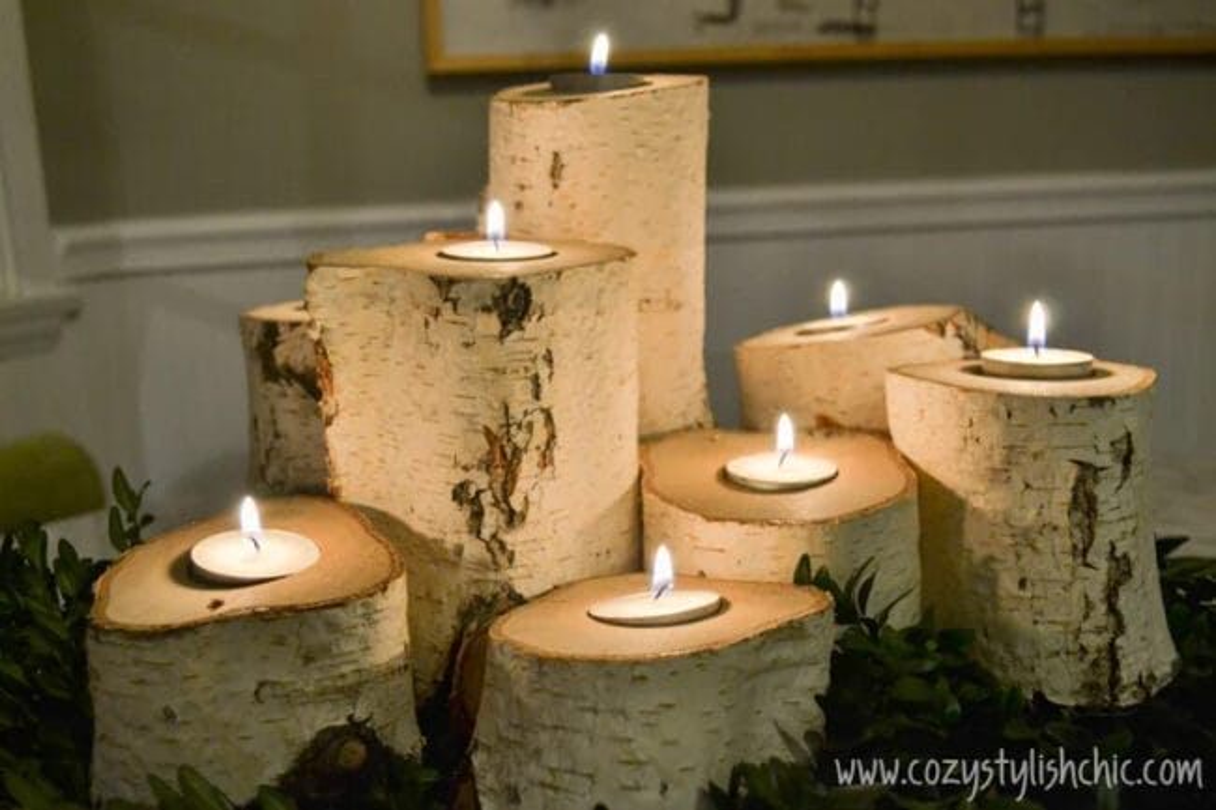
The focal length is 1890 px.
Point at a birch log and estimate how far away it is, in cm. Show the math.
Position in the image: (483, 421)
Endpoints: (442, 245), (517, 601)
Apparent span = sqrt((517 - 442)^2 + (601 - 245)^2) = 364 px
Real span ≈ 11.3 cm
Distance = focal length * real span / apparent span = 1890 * 11.3 / 364 = 58.7 cm
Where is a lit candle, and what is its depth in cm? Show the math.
Position in the image: (657, 601)
Endpoints: (588, 612), (717, 593)
Apparent span = sqrt((717 - 588)^2 + (612 - 593)^2) = 130 px
Real span ≈ 3.8 cm
Distance = focal length * real span / apparent span = 1890 * 3.8 / 130 = 55.2 cm
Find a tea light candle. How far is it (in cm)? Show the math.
Position in the image: (251, 552)
Endpoints: (191, 558), (318, 549)
Apparent span = sqrt((318 - 191)^2 + (558 - 549)^2) = 127 px
Real span ≈ 3.8 cm
Distance = focal length * real span / apparent span = 1890 * 3.8 / 127 = 56.6 cm
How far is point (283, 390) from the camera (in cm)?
66.9
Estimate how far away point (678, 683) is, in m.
0.52
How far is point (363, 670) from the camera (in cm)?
54.2
